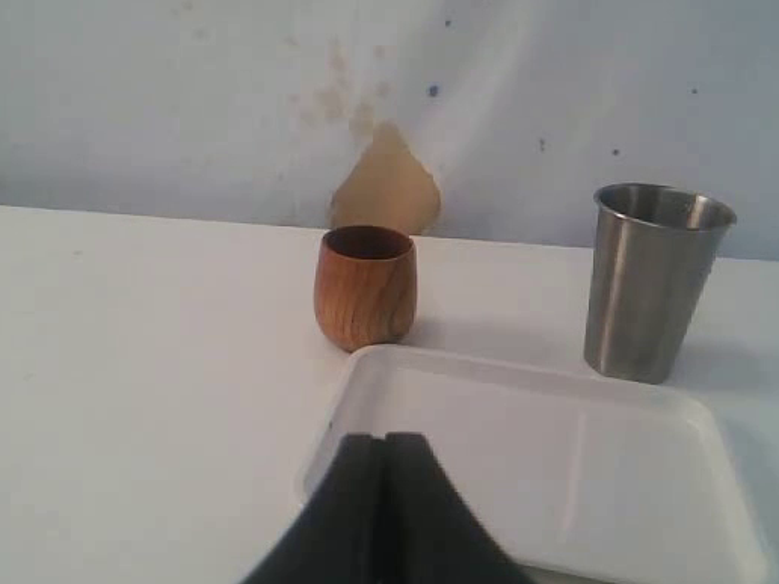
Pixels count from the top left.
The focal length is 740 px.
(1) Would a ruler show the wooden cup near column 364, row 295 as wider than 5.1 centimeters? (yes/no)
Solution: Yes
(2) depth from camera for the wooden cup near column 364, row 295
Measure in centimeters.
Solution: 49 centimeters
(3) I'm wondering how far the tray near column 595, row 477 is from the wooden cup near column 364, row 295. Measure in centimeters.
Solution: 18 centimeters
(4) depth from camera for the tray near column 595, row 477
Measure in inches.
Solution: 16 inches
